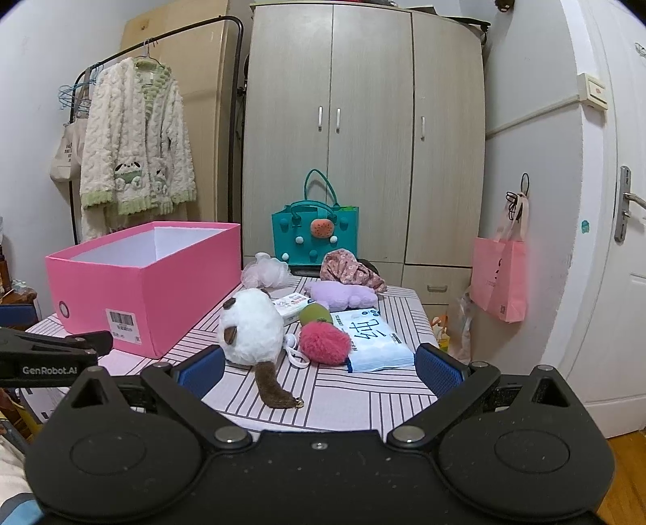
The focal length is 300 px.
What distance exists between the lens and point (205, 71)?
3.583ft

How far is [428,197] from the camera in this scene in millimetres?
1161

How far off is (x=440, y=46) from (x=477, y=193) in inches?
27.13

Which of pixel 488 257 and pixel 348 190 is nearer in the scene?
pixel 488 257

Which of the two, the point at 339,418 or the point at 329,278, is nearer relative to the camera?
the point at 339,418

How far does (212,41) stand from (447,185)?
4.213 ft

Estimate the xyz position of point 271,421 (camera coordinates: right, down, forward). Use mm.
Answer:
(-39, 119, 230)

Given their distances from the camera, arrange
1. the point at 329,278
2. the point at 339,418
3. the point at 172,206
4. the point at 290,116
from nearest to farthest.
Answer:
the point at 339,418, the point at 329,278, the point at 290,116, the point at 172,206

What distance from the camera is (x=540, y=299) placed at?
2.355 feet

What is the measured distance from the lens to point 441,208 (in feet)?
3.848

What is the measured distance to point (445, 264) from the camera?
1.250 meters

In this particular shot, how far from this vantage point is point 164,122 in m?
1.004

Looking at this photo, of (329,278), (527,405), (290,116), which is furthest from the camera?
(290,116)

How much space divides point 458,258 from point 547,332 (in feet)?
2.049

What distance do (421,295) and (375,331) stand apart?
101.9 centimetres

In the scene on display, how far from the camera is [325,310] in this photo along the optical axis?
1.232 ft

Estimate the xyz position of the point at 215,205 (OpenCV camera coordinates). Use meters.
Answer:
(-0.470, -0.338, 1.301)

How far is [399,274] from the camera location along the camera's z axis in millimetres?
1271

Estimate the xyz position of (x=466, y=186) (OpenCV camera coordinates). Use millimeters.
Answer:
(637, -395, 1137)

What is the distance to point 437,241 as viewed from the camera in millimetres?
1218

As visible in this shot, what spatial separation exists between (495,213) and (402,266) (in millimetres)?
471

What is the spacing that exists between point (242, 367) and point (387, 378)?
15.2 centimetres

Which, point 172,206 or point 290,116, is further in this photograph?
point 172,206
